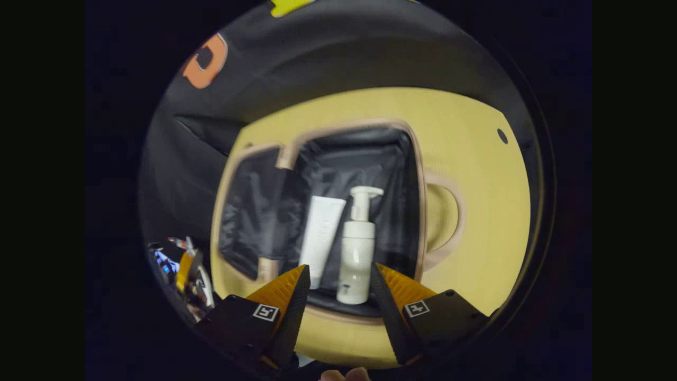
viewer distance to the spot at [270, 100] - 493 millimetres.
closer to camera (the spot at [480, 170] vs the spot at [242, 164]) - The spot at [480, 170].
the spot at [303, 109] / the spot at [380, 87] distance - 274 millimetres.
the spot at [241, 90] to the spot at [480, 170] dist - 714 millimetres.
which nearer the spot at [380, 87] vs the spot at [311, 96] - The spot at [380, 87].
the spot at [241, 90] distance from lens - 379 millimetres.
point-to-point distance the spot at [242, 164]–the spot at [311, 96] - 369 millimetres.
